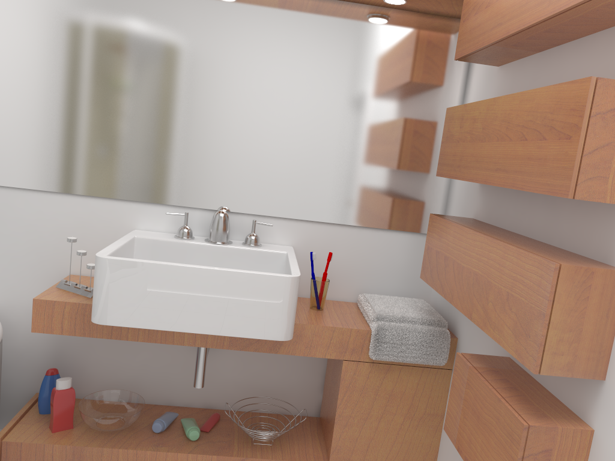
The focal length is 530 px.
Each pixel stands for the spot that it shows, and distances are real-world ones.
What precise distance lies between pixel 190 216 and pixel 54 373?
0.82 meters

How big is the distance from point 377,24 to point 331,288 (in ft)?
3.60

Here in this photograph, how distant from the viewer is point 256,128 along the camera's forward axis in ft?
7.07

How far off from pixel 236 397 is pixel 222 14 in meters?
1.59

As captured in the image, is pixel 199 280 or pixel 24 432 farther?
pixel 24 432

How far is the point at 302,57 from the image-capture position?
2125 mm

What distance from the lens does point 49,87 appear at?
2069 mm

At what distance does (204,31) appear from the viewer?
2.08 meters

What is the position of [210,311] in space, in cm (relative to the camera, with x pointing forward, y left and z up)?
(170, 31, -26)

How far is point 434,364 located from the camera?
1.96m

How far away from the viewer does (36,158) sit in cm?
211

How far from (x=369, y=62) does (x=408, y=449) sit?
1529mm

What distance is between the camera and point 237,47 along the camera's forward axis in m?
2.10

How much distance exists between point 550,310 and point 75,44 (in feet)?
6.25

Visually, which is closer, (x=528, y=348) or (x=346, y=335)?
(x=528, y=348)

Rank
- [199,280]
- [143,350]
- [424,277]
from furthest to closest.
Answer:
[143,350] → [424,277] → [199,280]

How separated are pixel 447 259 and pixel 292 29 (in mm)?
1095

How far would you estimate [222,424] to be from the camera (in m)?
2.21

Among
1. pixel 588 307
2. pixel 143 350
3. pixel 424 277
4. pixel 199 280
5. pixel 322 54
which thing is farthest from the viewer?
pixel 143 350

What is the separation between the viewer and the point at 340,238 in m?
2.26

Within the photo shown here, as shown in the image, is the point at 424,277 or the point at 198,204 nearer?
the point at 424,277

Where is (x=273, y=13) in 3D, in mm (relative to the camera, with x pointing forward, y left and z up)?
(2091, 133, 852)

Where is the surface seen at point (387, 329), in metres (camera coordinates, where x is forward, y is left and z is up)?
(1.93, -0.29, -0.36)
